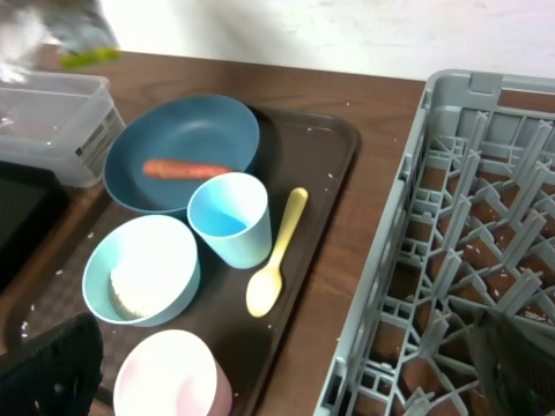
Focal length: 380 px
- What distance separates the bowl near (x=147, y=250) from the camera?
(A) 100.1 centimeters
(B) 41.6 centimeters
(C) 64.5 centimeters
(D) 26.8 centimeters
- B
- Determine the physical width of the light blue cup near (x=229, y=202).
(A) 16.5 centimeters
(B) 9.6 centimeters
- B
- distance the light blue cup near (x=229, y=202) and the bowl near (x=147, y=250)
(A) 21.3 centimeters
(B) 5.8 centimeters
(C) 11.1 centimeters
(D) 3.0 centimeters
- C
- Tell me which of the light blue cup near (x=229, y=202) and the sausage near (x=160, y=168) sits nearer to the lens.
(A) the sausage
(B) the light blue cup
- B
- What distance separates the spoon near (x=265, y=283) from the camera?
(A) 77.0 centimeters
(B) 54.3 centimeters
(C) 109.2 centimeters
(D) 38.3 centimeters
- D
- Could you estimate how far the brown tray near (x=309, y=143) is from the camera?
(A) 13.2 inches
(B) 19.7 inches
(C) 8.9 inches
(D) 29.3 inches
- B
